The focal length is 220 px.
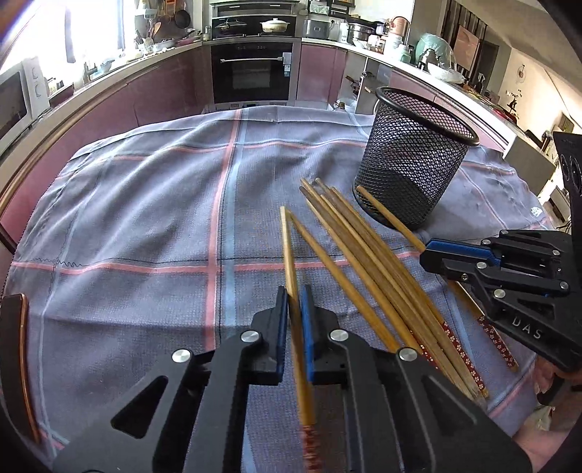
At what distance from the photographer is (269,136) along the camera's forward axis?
0.25 m

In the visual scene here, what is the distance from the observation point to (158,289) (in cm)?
12.5

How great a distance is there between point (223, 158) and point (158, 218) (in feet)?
0.30

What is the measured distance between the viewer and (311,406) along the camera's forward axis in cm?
8.9

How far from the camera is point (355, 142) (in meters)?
0.25

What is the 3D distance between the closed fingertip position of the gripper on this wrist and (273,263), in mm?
27

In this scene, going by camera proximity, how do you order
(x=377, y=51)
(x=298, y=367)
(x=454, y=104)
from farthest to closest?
(x=377, y=51), (x=454, y=104), (x=298, y=367)

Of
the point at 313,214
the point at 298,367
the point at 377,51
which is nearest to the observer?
the point at 298,367

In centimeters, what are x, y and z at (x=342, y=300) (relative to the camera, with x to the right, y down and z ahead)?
(3.2, 4.1, 13.6)

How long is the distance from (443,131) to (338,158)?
0.13m

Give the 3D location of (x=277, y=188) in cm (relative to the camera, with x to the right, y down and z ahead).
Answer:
(-1.3, -4.1, 19.1)

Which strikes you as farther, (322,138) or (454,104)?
(454,104)

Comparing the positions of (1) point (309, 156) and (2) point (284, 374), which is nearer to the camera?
(2) point (284, 374)

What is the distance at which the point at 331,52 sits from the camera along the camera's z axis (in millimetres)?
1550

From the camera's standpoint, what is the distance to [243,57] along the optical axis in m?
1.52

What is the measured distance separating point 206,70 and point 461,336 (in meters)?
2.32

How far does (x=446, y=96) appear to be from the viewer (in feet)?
1.96

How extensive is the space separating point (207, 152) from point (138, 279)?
0.15m

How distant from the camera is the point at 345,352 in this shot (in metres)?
0.07

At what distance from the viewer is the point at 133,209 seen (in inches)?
6.35

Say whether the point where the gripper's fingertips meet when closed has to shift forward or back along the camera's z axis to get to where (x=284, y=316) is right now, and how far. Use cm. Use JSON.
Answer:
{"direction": "back", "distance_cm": 3.4}

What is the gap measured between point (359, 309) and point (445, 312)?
7.3cm

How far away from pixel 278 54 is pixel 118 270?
2.20 m

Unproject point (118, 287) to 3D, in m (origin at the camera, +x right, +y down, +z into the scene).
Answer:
(-0.123, 0.037, 0.119)

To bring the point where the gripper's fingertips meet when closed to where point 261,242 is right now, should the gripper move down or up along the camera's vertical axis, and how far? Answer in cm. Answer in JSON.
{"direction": "up", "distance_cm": 3.0}

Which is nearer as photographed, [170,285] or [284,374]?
[284,374]

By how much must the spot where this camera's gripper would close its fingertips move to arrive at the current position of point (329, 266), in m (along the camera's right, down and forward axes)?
(0.025, -0.014, 0.017)
